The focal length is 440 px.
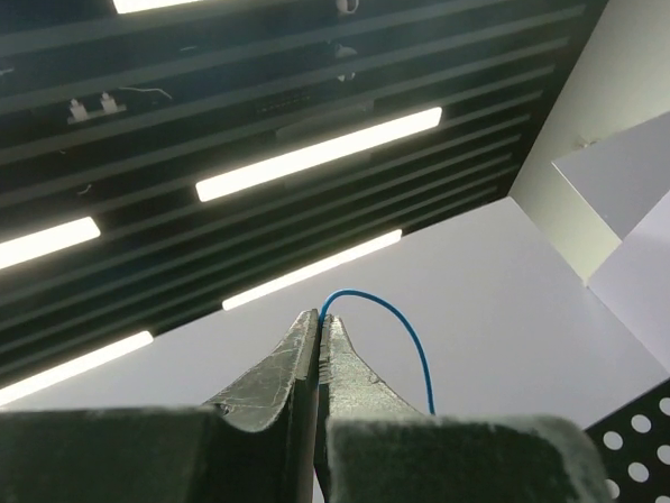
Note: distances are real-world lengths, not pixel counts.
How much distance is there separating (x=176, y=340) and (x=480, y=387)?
57.8cm

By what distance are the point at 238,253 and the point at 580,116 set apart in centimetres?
208.0

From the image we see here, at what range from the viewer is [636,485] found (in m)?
0.55

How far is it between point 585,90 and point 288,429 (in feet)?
9.50

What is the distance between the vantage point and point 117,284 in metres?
1.92

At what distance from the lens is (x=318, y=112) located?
1.83 m

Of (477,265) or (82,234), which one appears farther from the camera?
(82,234)

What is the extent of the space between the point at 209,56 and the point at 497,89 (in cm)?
155.1

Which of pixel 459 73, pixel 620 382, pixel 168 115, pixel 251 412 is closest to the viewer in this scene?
pixel 251 412

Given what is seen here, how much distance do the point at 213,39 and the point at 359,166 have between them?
89.8 cm

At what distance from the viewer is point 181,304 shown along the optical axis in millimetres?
2165

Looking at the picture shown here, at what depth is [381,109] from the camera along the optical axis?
2.00m

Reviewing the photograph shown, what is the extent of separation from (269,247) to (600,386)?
162.3 centimetres

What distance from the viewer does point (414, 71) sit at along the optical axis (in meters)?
1.94

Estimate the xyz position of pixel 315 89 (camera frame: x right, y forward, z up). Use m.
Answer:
(-0.077, 1.775, 0.657)

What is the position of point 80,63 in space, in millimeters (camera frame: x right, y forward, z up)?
(-756, 1304, 558)

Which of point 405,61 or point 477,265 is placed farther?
point 405,61

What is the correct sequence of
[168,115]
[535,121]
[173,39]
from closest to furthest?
[173,39] → [168,115] → [535,121]

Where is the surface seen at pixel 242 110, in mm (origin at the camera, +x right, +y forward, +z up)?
(-350, 1675, 537)

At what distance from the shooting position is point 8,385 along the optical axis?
2082mm

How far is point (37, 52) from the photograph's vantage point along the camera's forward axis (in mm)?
1236

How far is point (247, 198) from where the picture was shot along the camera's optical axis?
6.314ft

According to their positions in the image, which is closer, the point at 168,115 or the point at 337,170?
the point at 168,115
